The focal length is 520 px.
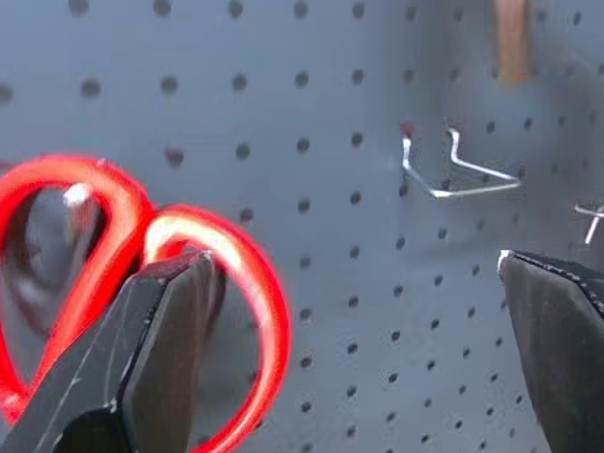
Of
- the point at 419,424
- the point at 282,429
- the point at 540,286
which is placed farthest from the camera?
the point at 419,424

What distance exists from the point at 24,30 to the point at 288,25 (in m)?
0.090

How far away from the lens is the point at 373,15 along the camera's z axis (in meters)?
0.209

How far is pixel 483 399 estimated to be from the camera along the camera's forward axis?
289 millimetres

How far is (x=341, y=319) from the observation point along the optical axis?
0.237m

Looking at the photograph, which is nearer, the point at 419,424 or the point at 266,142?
the point at 266,142

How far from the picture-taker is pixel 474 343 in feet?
0.902

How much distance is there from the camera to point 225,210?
7.95 inches

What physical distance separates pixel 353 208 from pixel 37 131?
0.124 metres

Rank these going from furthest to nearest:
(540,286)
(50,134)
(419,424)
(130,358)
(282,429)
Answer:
(419,424) → (282,429) → (50,134) → (540,286) → (130,358)

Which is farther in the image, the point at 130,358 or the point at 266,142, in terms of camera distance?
the point at 266,142

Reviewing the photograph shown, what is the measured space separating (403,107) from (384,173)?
0.096ft

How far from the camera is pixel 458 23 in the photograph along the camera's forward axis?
0.223 m

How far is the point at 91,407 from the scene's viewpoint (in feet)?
0.202

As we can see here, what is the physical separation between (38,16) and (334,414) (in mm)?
204

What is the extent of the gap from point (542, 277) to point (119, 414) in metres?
0.073

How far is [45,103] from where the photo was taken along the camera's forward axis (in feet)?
0.563

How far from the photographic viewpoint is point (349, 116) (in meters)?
0.215

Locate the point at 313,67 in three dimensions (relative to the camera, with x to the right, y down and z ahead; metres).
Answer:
(0.005, -0.062, 0.204)

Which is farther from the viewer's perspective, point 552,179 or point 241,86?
point 552,179

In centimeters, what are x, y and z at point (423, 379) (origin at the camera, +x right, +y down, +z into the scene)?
(6.3, 8.0, 26.7)

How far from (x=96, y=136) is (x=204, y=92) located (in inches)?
1.60

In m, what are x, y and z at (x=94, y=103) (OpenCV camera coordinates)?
(-0.070, -0.042, 0.177)
